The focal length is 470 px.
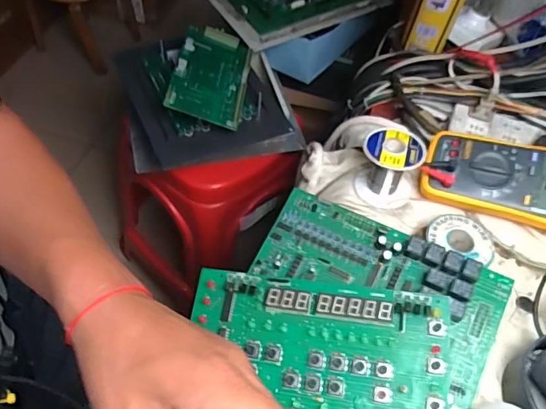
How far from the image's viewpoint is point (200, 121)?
0.77 meters

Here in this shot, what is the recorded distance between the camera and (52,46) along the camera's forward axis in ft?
5.17

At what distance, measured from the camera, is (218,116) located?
0.74 m

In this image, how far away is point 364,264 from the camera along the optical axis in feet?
1.52

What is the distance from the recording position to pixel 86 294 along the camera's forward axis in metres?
0.27

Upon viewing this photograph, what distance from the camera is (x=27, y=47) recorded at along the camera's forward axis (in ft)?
4.83

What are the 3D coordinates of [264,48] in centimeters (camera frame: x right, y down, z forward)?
(-1.7, -28.6, 88.7)

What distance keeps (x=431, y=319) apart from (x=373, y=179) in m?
0.20

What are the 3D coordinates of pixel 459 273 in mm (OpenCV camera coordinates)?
(171, 64, 440)

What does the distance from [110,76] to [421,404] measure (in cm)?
149.9

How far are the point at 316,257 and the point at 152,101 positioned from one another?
0.48 meters

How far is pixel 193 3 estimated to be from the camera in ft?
6.38

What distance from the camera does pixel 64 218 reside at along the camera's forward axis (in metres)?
0.31

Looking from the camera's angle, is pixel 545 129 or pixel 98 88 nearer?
pixel 545 129

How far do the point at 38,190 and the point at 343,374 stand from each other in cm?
27.2

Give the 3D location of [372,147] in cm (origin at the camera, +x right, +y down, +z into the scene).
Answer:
(10.6, -6.0, 51.5)

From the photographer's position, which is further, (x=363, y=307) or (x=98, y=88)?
(x=98, y=88)

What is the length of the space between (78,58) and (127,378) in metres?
1.58

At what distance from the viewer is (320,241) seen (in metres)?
0.48

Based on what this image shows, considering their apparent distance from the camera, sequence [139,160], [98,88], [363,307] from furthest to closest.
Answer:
[98,88] > [139,160] > [363,307]

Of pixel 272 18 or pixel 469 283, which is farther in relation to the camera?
pixel 272 18

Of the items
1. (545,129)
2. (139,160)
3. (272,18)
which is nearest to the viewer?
(545,129)

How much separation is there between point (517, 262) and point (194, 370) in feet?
1.35
